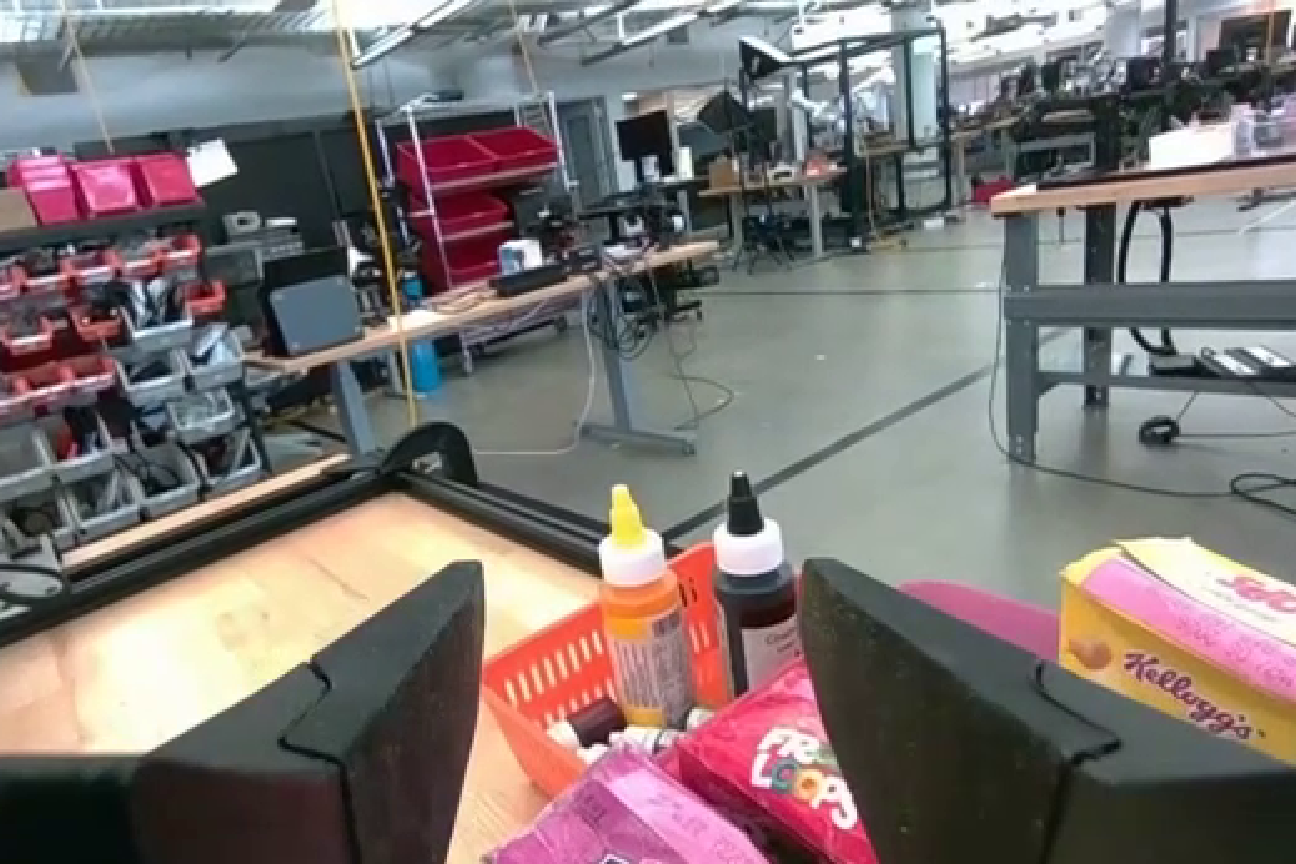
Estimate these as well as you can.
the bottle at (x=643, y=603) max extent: 10.8 centimeters
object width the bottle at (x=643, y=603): 3.4 centimeters
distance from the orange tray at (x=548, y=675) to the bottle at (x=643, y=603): 6.2 centimeters
